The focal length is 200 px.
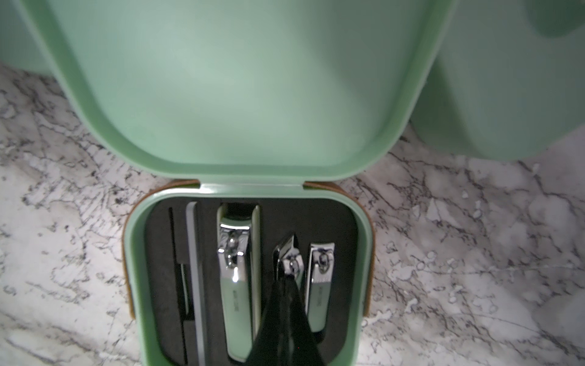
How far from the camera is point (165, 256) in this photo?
92 millimetres

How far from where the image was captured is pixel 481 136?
7.9cm

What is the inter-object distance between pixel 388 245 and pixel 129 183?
0.141 metres

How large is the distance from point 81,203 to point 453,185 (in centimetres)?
19.3

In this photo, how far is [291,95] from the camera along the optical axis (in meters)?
0.062

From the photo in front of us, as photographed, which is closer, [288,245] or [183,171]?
[183,171]

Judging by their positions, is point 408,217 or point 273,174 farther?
point 408,217

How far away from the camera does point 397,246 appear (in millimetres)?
117

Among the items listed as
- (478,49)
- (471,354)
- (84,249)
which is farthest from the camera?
(471,354)

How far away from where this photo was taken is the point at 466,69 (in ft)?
0.236

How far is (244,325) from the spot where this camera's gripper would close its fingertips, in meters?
0.028

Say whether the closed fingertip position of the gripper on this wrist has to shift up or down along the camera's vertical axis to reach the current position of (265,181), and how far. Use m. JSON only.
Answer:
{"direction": "up", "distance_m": 0.050}

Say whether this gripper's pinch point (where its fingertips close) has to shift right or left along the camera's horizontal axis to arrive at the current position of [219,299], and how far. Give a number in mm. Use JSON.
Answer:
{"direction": "left", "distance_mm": 33}

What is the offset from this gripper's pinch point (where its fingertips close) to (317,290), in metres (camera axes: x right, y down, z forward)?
(0.015, 0.001, 0.007)

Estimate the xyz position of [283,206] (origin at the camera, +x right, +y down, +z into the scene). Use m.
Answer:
(-0.001, 0.012, 0.090)

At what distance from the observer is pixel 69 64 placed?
0.179ft

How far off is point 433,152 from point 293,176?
0.263 ft

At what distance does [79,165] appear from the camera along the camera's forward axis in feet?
0.320

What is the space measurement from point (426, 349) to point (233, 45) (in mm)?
191

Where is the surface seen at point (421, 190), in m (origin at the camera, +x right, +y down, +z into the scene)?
(0.073, 0.006, 0.110)

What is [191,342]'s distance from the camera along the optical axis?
0.104m

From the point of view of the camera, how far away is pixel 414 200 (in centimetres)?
11.1

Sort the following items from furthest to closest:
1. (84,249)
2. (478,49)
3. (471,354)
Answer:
(471,354)
(84,249)
(478,49)

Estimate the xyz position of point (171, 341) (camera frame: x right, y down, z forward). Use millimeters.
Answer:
(-57, 77, 103)

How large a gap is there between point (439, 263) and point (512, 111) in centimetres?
8.3

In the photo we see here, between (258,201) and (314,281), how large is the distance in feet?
0.154
